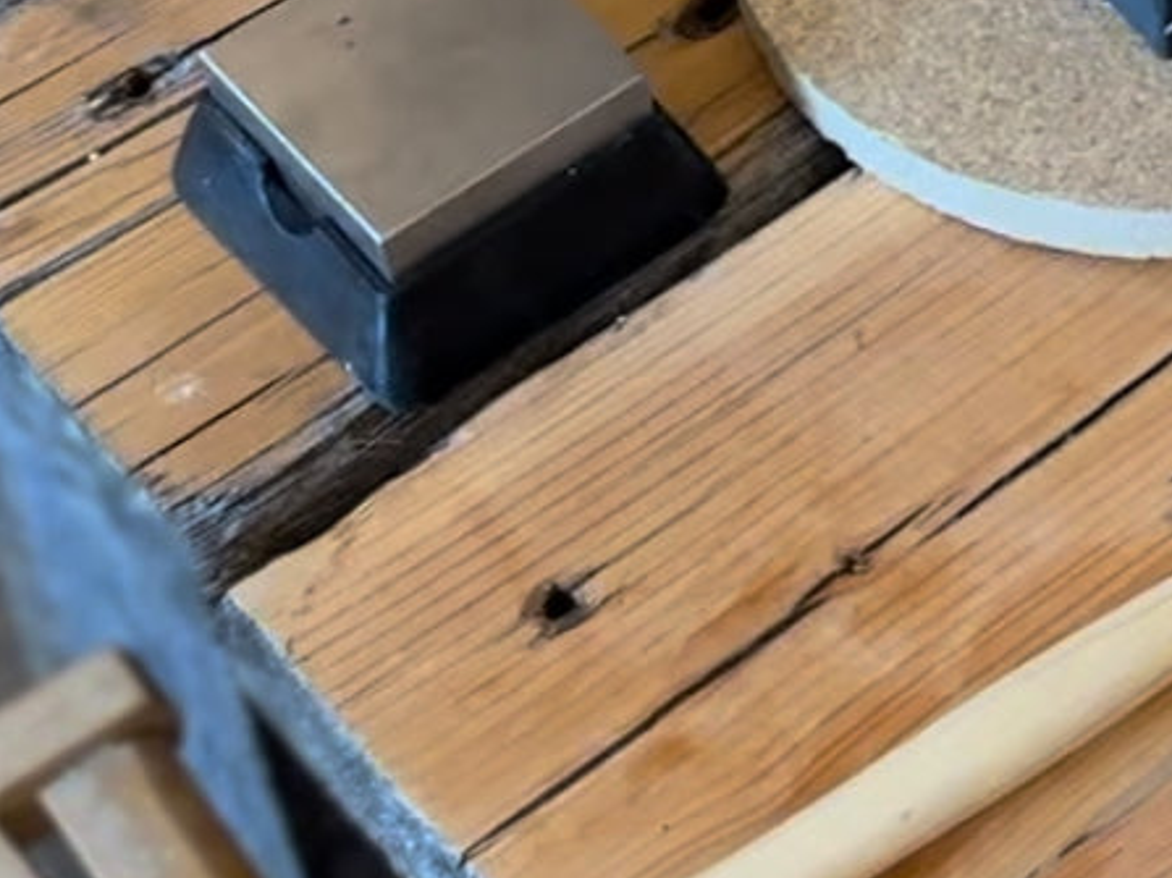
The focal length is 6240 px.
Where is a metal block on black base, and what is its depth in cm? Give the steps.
Pixel: (436, 158)
Edge pixels: (184, 132), (719, 190)
Size in the image = sqrt((719 - 184)^2 + (190 - 132)^2) = 538 px
Actual size: about 9.7 cm
Depth = focal length * actual size / size in the image = 6240 * 9.7 / 538 = 112.5 cm
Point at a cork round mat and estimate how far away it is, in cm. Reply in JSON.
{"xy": [1044, 45], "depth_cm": 115.9}
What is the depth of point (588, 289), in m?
1.140
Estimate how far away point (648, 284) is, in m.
1.146
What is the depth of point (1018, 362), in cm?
113.4
